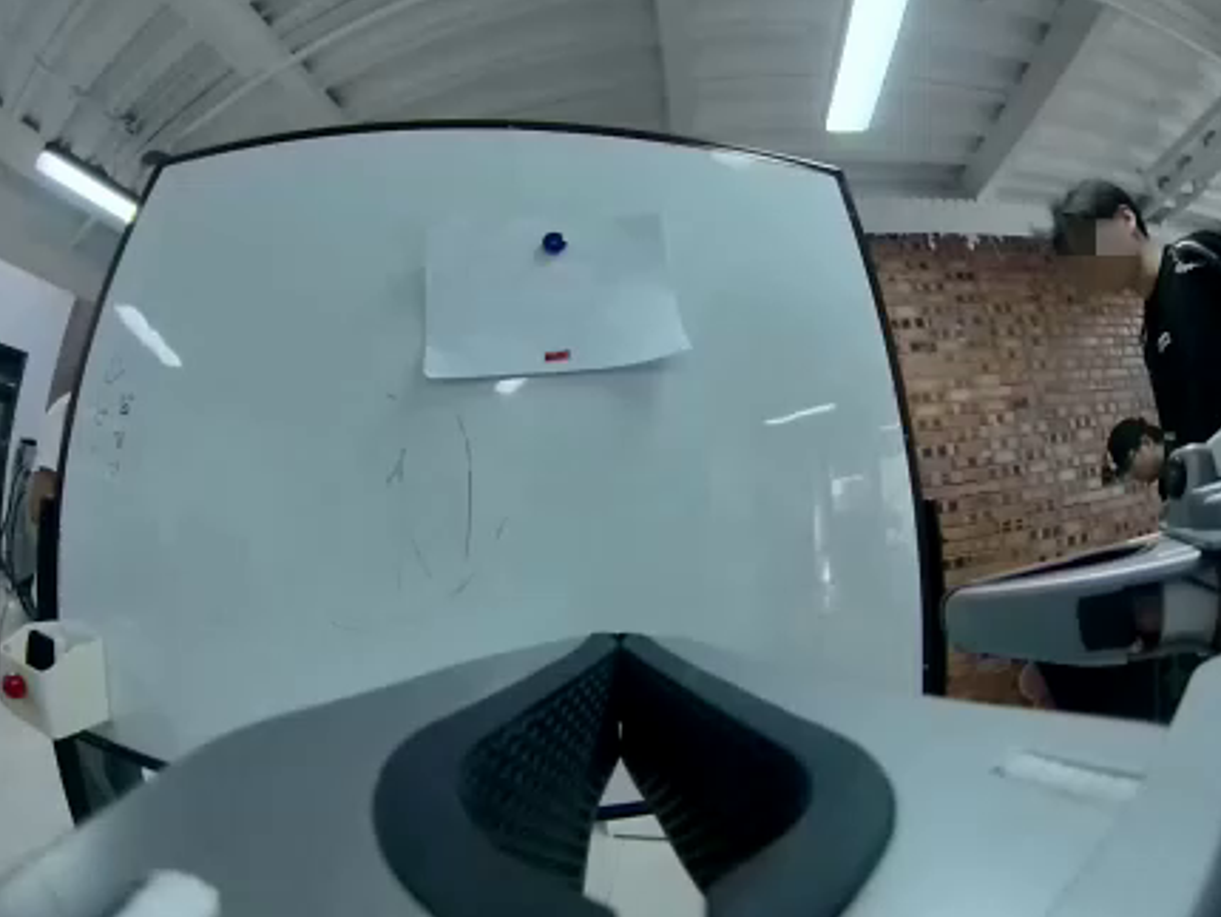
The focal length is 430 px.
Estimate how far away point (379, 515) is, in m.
0.387
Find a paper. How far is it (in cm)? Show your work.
Location: (509, 308)
Edges: (426, 301), (670, 289)
Span in pixels = sqrt((670 - 426)^2 + (301 - 289)^2) = 244 px
True span ≈ 28.6 cm
Distance = focal length * true span / span in pixels = 430 * 28.6 / 244 = 50.4 cm
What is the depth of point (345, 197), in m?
0.465
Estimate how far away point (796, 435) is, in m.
0.494
